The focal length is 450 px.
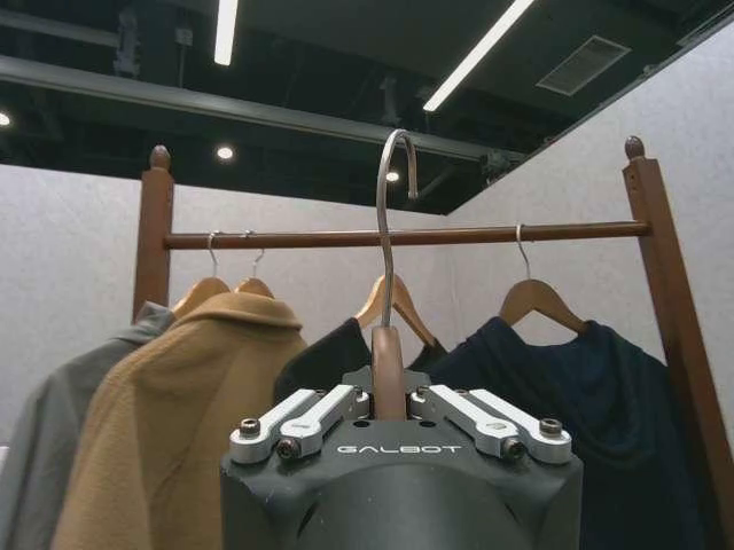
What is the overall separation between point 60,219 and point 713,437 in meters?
2.328

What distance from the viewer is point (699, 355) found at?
24.21 inches

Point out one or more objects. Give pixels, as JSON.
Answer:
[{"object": "metal hook", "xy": [383, 206]}]

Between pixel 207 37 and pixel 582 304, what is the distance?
3828 millimetres

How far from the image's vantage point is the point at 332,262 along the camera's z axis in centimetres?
241.9

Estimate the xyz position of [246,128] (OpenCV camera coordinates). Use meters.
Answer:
(-1.242, -1.615, 4.881)

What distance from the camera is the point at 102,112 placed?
4596mm

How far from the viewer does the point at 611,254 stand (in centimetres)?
167.4

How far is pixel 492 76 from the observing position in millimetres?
3899

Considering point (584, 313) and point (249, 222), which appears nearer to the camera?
point (584, 313)

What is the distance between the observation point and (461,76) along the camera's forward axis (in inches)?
141.88

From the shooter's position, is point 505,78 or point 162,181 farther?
point 505,78

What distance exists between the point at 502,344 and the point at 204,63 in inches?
178.64

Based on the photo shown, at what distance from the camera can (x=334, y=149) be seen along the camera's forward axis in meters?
5.250

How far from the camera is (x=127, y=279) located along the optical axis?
6.636 ft

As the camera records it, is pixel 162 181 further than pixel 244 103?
No

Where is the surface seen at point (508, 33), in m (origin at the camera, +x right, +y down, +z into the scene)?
(1.150, -1.884, 3.446)

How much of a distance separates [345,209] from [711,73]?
164.2 cm
